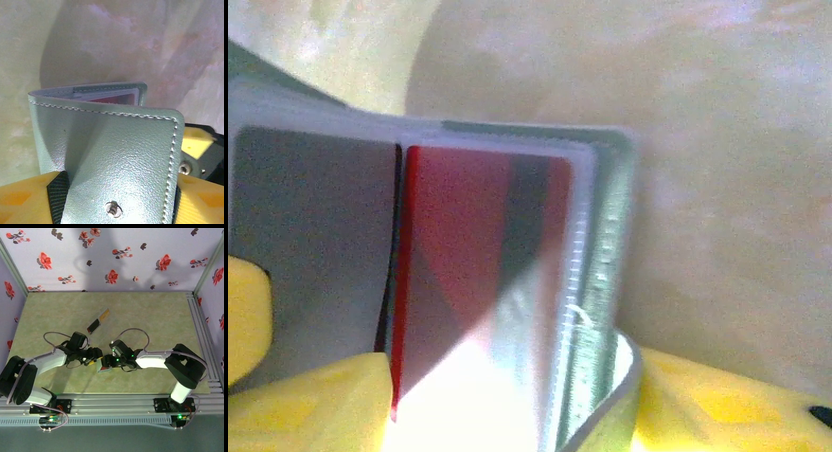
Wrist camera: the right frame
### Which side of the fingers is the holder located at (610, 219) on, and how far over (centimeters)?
Right by 2.5cm.

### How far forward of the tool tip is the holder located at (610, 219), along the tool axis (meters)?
0.016m.

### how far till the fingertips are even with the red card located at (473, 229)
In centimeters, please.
3.0cm.

